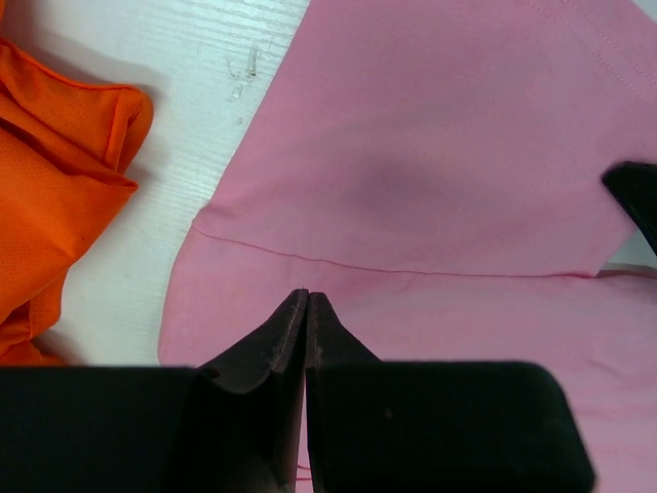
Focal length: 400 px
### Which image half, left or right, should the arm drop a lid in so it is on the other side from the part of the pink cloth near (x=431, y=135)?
Left.

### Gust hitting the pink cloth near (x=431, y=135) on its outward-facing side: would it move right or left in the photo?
Left.

